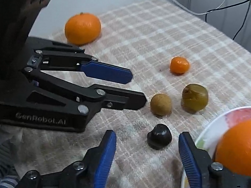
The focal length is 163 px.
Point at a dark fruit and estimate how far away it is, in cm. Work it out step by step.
Location: (159, 137)
Edges: (152, 129), (167, 145)
Apparent span = √((167 - 152)² + (145 - 129)²) = 22 px
Actual span ≈ 2.3 cm
Distance = focal length · actual span / apparent span = 163 · 2.3 / 22 = 17.0 cm
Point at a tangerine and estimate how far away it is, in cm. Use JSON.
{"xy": [83, 28], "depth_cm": 25.9}
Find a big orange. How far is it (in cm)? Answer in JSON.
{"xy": [250, 147], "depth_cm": 10.6}
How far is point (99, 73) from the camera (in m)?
0.17
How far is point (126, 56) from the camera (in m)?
0.26
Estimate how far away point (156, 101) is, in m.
0.19
